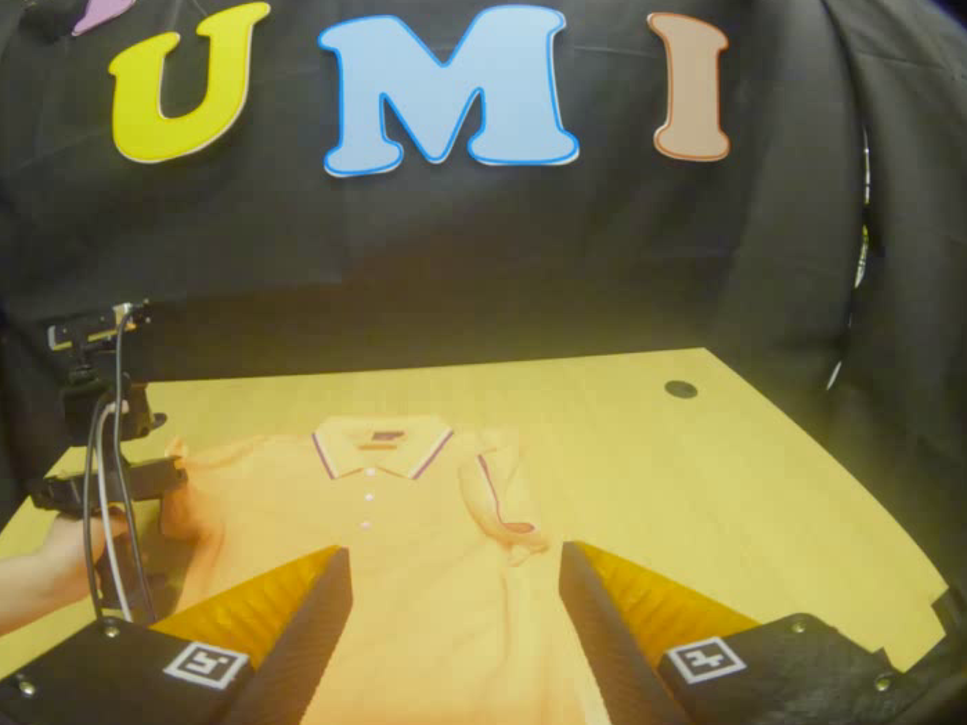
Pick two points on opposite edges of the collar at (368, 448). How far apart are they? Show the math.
Physical span ~ 15.1 cm
Edge pixels: (317, 448), (441, 448)
Apparent span = 441 - 317 = 124 px
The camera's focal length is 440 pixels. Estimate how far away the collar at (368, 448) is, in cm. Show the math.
Depth = focal length * physical span / apparent span = 440 * 15.1 / 124 = 53.6 cm
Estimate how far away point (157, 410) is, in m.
0.59
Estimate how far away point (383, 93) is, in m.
0.49
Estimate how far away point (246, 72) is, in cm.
45.1
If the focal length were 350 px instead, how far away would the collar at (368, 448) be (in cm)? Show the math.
Depth = focal length * physical span / apparent span = 350 * 15.1 / 124 = 42.6 cm
